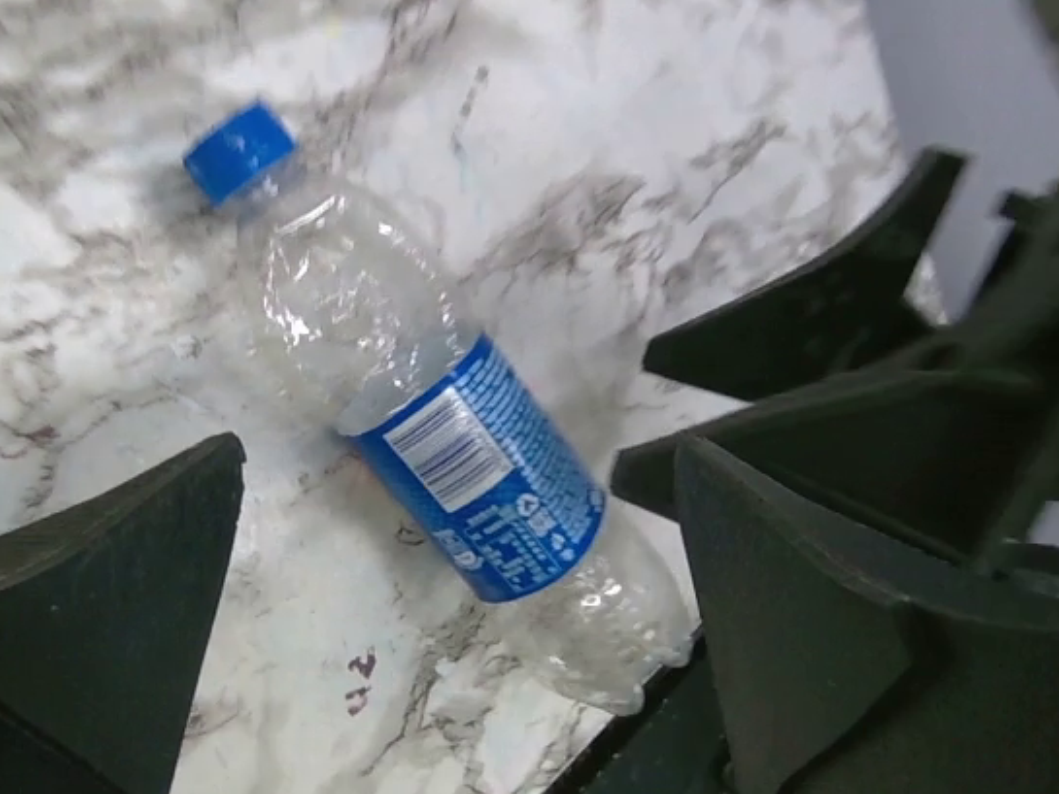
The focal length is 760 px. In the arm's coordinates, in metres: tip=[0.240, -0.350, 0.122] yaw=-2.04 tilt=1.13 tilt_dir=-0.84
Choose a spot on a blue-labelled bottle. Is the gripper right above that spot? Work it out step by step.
Blue-labelled bottle: at (372, 334)
Spot straight below the gripper: (244, 456)
Offset right in the picture ≈ 0.020 m
Offset up in the picture ≈ 0.035 m
Picture right, in the arm's axes = (cos(yaw), sin(yaw)) = (cos(-2.04), sin(-2.04)) = (-0.452, -0.892)
Picture up, in the arm's axes = (-sin(yaw), cos(yaw)) = (0.892, -0.452)
Move = offset right · picture right + offset up · picture up = 0.020 · (-0.452, -0.892) + 0.035 · (0.892, -0.452) = (0.022, -0.034) m
Goal = tip + move = (0.240, -0.350) + (0.022, -0.034) = (0.262, -0.384) m
Distance to move = √(0.022² + (-0.034)²) = 0.040 m
Lined up (within 0.02 m)? 0.040 ≥ 0.02, so no
